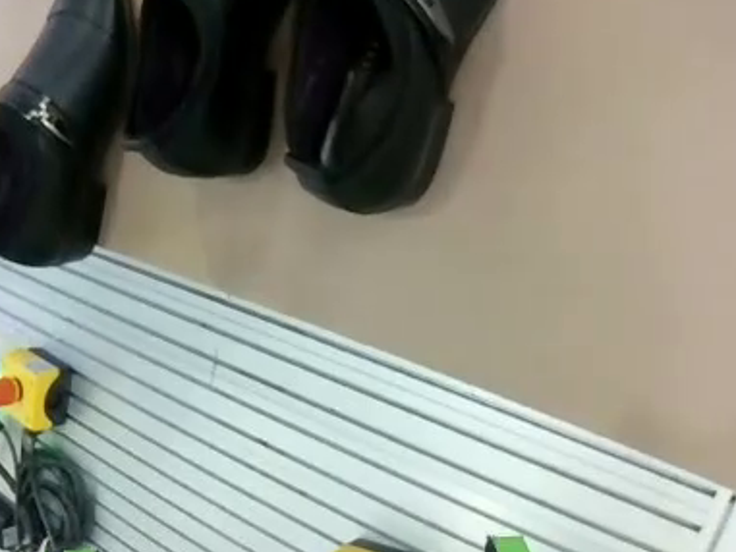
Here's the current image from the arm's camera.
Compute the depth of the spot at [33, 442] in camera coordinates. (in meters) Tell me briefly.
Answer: Roughly 0.818 m from the viewpoint.
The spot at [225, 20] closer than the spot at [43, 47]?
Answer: yes
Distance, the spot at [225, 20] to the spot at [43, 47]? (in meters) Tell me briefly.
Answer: That's roughly 0.206 m.
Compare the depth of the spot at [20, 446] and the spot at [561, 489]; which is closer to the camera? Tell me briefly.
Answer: The closer one is the spot at [561, 489].
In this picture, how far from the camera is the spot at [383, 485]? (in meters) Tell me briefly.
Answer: 0.604 m.
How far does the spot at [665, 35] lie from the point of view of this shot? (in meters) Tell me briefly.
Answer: The camera is 0.357 m from the spot at [665, 35].
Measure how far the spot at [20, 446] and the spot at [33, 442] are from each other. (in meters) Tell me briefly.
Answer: Close to 0.026 m.
